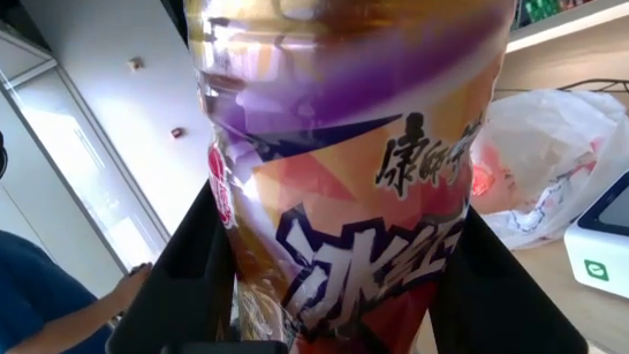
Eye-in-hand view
**Estimate the real-world distance between pixel (532, 190) and pixel (558, 63). Round it.**
0.42 m

**I want to know how far pixel (561, 119) is from pixel (619, 221). Round it.**
0.29 m

**From where the camera stands, is pixel (619, 221) or pixel (532, 190) closer?**
pixel (619, 221)

**Order pixel (560, 213) and pixel (559, 129) by distance to the camera: which is closest?**
pixel (560, 213)

**Please determine whether pixel (628, 341) is closer to the camera than pixel (561, 119). (yes/no)**
yes

**How far is pixel (558, 63) from me, looking through this camera? Round it.**
0.82 m

